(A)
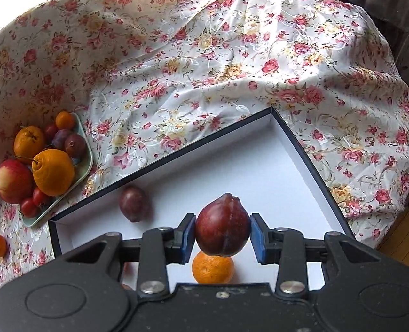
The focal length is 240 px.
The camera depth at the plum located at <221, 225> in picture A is 11.4 centimeters.
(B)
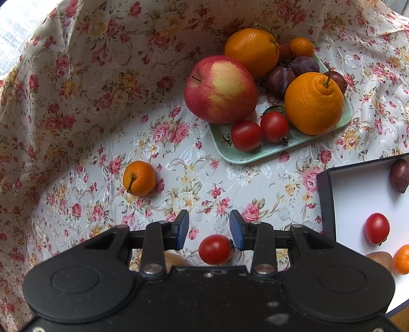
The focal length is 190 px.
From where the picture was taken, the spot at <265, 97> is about 22.5 centimeters away.
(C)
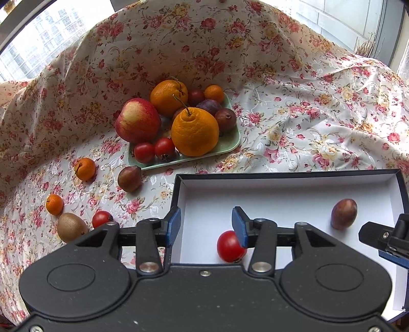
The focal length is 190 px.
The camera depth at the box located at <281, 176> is 21.0 centimeters.
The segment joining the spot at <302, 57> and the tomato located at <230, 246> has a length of 40.8 centimeters.
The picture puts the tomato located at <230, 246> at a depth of 19.0 centimeters.
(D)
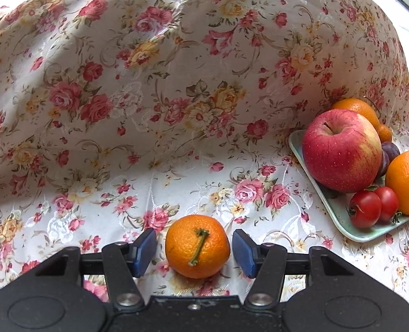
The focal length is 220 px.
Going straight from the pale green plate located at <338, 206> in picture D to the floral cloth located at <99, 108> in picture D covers 23.1 centimeters.
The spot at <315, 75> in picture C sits 33.7 centimeters from the camera.
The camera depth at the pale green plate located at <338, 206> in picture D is 18.5 centimeters.
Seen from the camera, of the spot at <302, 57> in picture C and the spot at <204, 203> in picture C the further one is the spot at <302, 57> in picture C.
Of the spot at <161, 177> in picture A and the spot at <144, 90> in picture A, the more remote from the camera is the spot at <144, 90> in picture A.
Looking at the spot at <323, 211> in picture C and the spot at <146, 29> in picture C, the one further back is the spot at <146, 29> in picture C.
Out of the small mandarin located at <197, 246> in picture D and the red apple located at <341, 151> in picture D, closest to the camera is the small mandarin.
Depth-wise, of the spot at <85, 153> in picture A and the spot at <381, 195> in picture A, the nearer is the spot at <381, 195> in picture A.
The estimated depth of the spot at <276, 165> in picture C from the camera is 25.5 centimeters.
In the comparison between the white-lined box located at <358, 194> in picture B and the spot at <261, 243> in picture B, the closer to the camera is the spot at <261, 243> in picture B.
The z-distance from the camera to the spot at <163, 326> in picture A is 4.4 centimeters.
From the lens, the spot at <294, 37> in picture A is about 28.3 centimeters away.
